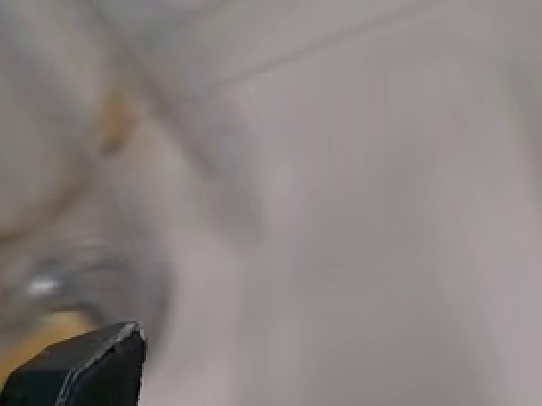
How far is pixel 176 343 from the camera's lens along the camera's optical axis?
0.989 feet

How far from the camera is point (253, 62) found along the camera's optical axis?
1.406ft

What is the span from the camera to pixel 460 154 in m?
0.31

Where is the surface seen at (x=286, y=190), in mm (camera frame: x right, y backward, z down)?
(7, -339, -5)

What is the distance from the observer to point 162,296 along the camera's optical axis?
1.064ft

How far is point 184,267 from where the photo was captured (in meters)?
0.33

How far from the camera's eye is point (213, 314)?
11.99 inches

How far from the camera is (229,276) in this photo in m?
0.32

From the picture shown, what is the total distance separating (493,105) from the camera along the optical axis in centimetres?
31.9

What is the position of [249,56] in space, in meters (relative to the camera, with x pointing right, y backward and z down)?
(-0.011, -0.435, -0.079)

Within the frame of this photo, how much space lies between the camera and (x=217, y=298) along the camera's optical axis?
31.0 cm

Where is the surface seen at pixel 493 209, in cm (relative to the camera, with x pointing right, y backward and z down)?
(8.0, -27.8, 0.3)
